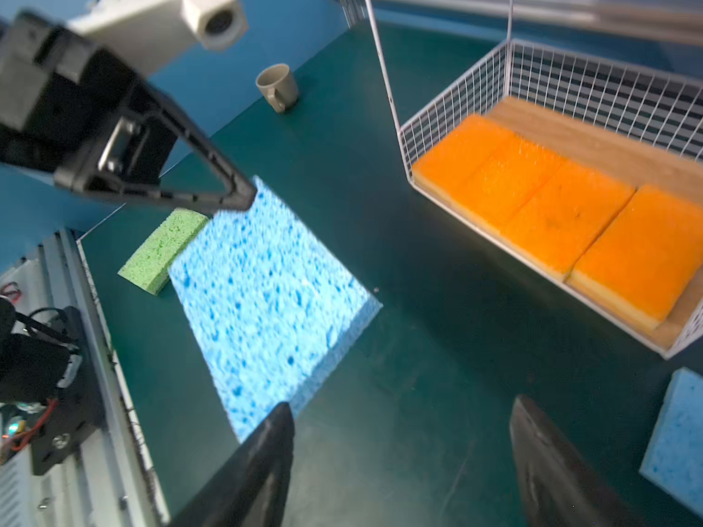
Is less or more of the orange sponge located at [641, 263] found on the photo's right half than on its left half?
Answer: More
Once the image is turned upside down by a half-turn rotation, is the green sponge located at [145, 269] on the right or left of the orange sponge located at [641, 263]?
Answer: Right
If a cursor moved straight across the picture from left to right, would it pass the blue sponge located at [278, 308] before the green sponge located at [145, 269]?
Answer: No
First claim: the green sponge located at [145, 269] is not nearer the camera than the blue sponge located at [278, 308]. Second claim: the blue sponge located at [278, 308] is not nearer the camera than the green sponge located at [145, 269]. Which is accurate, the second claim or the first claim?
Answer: The first claim
